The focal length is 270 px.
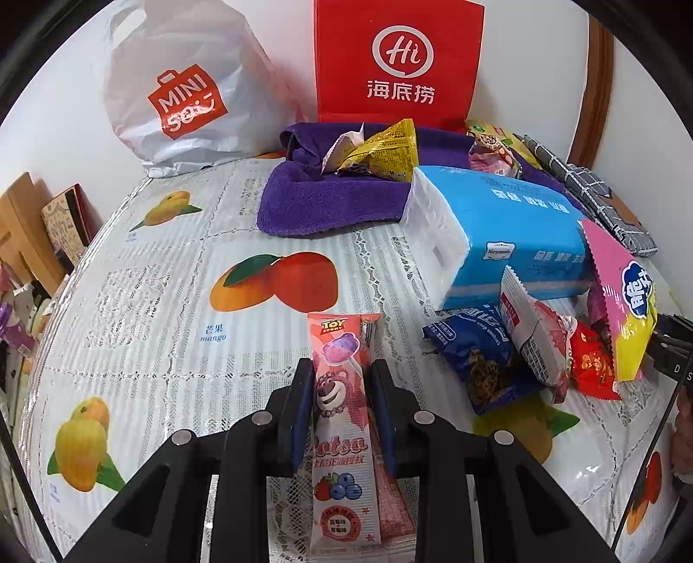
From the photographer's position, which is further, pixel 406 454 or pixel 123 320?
pixel 123 320

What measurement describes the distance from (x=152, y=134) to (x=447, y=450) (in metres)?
0.416

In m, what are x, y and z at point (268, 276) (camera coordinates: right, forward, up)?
(-0.047, 0.168, 0.016)

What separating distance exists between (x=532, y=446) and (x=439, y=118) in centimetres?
40.2

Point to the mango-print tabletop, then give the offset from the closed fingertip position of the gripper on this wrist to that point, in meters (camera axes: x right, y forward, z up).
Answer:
[173,302], offset (-0.111, 0.021, 0.033)

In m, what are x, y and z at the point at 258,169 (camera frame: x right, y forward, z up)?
(-0.099, 0.278, 0.157)

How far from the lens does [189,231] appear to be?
0.662 feet

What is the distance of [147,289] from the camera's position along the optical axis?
15.8 centimetres

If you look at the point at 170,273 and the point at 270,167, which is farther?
the point at 270,167

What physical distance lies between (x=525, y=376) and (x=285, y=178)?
203 millimetres

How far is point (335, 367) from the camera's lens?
0.357ft

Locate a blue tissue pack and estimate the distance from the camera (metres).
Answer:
(511, 233), 0.114 metres

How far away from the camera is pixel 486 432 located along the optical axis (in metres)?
0.104

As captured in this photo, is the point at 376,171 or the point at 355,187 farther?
the point at 376,171

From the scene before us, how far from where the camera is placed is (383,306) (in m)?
0.155

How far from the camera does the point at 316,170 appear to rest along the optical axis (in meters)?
0.239

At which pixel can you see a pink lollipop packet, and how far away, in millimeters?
(342, 429), 90 millimeters

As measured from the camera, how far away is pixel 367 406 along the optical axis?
96mm

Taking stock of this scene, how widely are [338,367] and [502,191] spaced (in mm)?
145

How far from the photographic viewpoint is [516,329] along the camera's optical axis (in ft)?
0.372
